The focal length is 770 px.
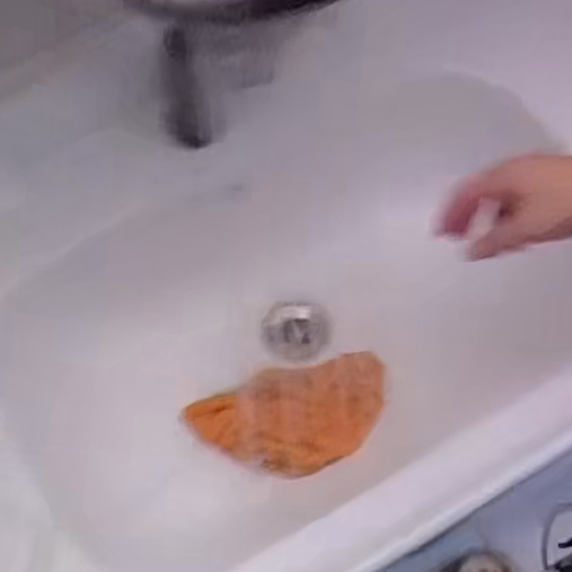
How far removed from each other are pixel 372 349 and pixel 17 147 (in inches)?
13.97

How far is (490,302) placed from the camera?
2.392 feet

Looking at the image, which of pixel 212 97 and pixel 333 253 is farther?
pixel 333 253

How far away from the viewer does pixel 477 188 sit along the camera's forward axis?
53.8 cm

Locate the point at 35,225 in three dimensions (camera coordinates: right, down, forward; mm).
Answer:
(-217, -50, 689)

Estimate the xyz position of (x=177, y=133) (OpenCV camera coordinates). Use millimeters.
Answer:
(-94, -129, 702)

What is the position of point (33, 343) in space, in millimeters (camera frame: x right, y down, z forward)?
(-227, 53, 699)

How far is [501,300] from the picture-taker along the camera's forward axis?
72.8 cm

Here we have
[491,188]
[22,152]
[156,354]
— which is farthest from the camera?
[156,354]

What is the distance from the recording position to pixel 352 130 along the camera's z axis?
73.4 centimetres

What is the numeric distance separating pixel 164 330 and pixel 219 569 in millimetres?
258

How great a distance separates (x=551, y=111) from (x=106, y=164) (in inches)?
16.06

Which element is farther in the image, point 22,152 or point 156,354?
point 156,354

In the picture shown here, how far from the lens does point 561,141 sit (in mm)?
745

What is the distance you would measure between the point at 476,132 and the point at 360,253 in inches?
6.12

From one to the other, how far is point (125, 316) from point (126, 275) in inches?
1.49

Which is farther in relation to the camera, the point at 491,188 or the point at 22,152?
the point at 22,152

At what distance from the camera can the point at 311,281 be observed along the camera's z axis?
77.7 centimetres

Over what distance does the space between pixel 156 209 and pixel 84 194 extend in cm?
6.4

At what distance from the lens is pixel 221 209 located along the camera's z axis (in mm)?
737

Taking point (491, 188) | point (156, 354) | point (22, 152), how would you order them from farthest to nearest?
point (156, 354)
point (22, 152)
point (491, 188)

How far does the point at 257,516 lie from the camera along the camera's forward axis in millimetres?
629

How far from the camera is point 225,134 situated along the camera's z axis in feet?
2.334
